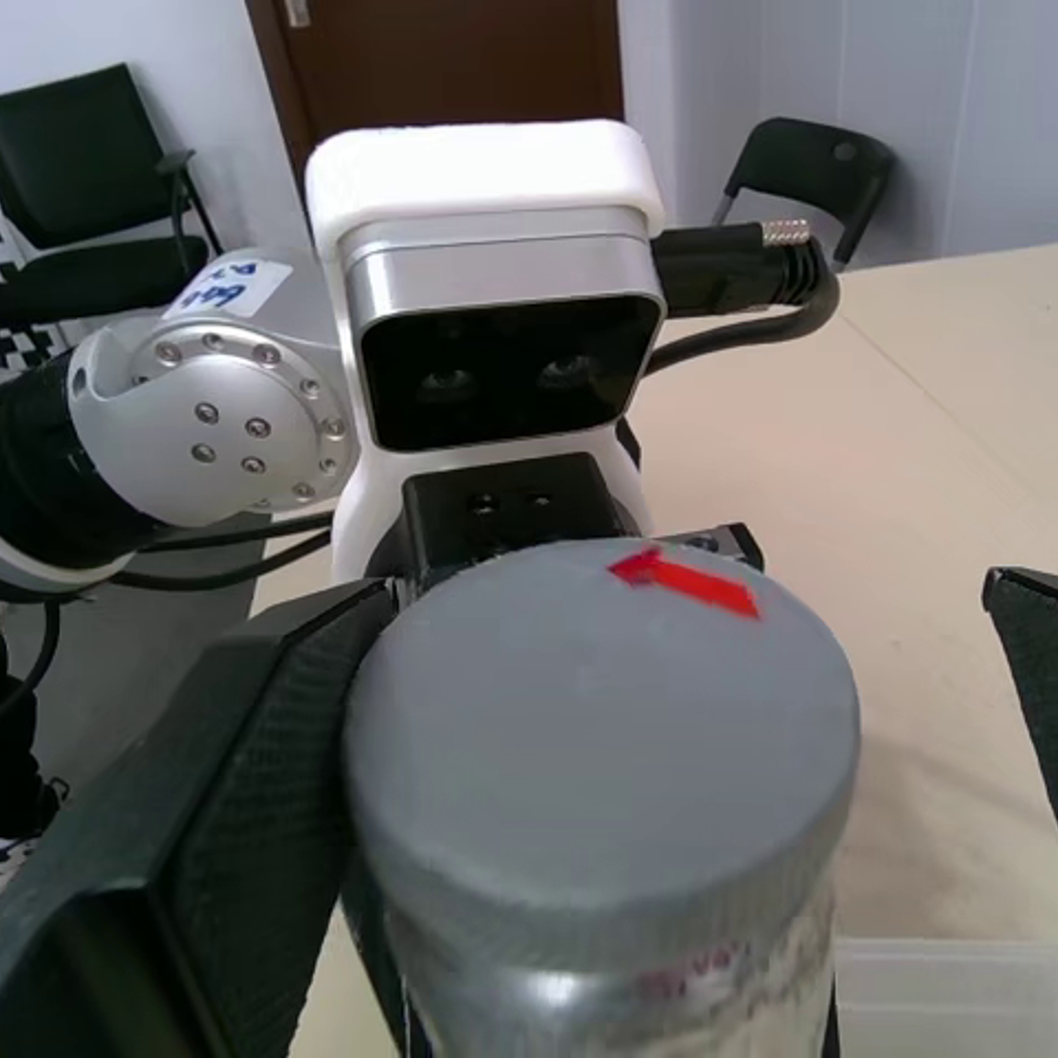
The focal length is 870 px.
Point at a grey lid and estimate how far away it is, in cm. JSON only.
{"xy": [605, 770], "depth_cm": 7.2}
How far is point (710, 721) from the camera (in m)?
0.08
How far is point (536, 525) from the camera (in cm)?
14.5
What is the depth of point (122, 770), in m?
0.06
